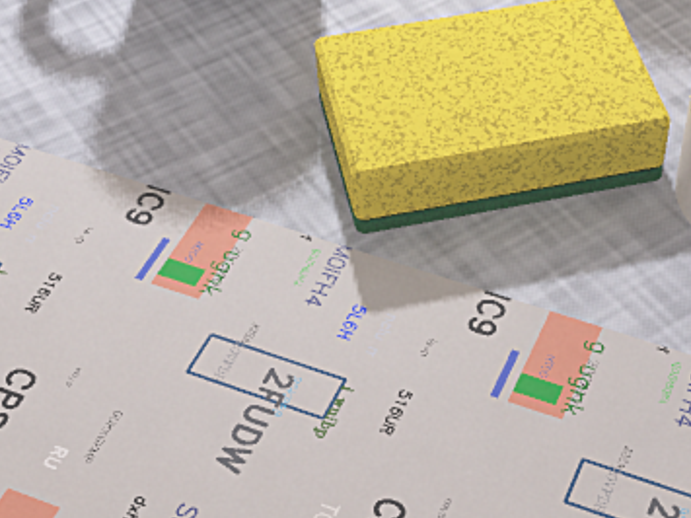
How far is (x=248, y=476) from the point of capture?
1.402ft

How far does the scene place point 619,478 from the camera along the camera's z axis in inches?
16.50

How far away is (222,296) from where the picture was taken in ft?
1.550

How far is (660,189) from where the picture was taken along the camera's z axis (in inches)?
19.43
